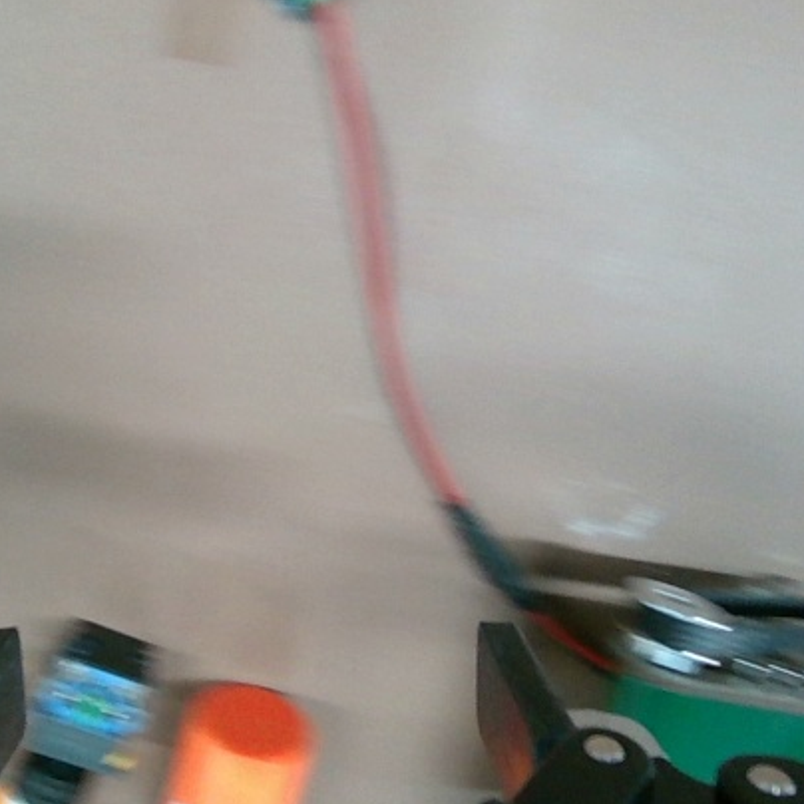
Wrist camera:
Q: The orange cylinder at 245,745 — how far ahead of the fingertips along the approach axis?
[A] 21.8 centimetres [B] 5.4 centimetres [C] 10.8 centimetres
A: C
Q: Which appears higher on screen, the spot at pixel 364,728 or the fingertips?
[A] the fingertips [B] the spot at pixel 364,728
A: A
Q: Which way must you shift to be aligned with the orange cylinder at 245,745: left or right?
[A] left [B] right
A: A
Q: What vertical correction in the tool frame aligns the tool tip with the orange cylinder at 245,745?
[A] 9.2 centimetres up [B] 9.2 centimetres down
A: B
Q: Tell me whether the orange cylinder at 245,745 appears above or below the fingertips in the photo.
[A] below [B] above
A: A
